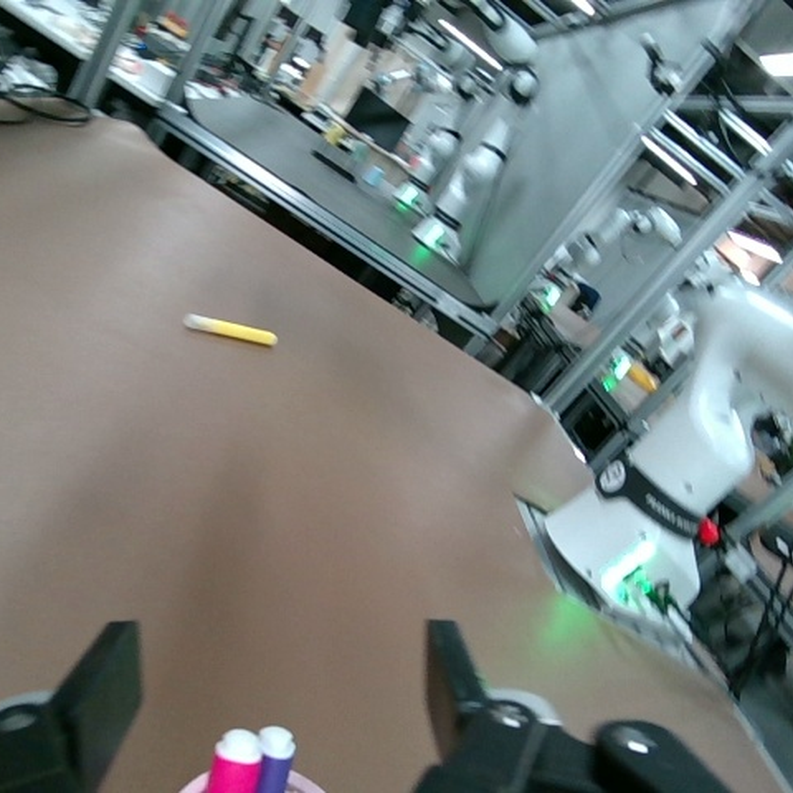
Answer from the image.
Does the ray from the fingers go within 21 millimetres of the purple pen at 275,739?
No.
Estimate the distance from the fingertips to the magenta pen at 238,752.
34 millimetres.
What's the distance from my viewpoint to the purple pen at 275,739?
181 millimetres.
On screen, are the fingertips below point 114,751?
No.
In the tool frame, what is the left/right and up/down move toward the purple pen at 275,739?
3 millimetres to the left / 35 millimetres down.
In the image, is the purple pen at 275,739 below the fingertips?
Yes.
